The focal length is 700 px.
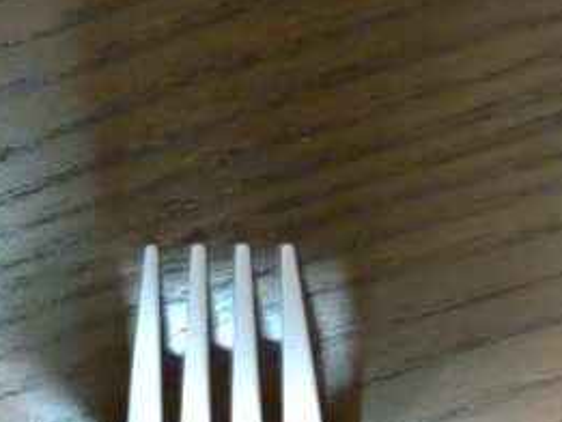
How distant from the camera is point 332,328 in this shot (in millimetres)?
82

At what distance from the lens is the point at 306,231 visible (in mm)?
76

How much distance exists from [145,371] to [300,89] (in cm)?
3.8

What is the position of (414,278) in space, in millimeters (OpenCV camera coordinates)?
(15, 8, 80)

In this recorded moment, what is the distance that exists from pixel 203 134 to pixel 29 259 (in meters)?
0.03

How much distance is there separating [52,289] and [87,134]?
0.064 feet

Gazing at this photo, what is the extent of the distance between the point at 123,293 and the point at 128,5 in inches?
1.26

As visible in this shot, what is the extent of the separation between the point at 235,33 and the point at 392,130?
0.061ft

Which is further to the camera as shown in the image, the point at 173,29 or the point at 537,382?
the point at 537,382

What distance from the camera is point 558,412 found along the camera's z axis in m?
0.09

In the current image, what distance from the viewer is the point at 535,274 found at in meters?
0.08

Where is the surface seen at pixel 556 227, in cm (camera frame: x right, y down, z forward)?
(2.9, 0.2, 7.7)

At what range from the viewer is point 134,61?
6.8 cm

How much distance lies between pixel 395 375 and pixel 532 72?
38 mm

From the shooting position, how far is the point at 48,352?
0.269 feet

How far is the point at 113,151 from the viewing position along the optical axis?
72mm

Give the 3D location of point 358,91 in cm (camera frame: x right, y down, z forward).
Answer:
(0.7, -1.2, 7.0)

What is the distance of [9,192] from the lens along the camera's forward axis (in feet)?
0.24

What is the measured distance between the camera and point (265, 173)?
0.07m

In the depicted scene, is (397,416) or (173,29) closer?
(173,29)
